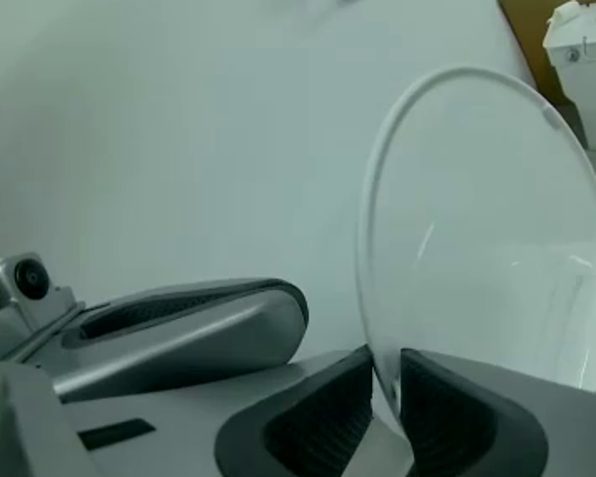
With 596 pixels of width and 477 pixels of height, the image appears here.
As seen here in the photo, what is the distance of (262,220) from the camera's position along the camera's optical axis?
384mm

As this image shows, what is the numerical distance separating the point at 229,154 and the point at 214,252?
13.6 centimetres

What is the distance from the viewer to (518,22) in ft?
1.843

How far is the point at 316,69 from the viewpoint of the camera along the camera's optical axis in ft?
1.260

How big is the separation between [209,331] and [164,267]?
0.308 metres

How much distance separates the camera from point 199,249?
1.175 ft

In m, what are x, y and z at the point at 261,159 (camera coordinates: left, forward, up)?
(0.057, 0.375, 0.114)

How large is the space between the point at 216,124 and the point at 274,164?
0.328 ft

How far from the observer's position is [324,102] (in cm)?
39.7

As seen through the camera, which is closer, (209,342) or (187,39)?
(209,342)

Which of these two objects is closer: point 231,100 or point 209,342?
point 209,342

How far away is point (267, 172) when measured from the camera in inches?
14.95

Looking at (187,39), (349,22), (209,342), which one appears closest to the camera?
(209,342)

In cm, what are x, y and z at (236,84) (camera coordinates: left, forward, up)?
(10.2, 34.8, 21.9)

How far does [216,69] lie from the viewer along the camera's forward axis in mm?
336

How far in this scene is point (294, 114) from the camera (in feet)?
1.256

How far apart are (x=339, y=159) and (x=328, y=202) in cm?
7.8
